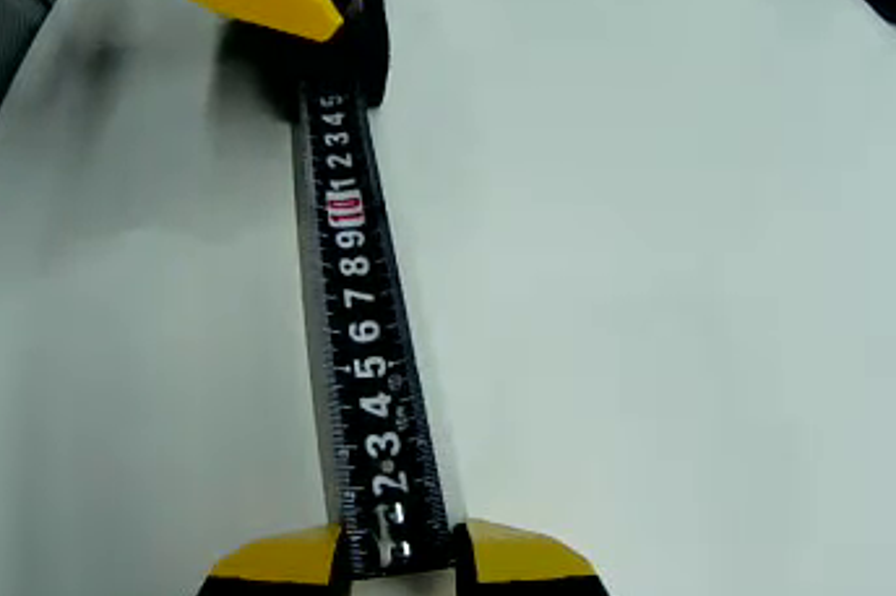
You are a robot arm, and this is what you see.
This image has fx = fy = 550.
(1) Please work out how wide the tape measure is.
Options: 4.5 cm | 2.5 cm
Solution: 2.5 cm
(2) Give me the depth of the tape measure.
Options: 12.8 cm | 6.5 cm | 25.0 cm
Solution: 12.8 cm
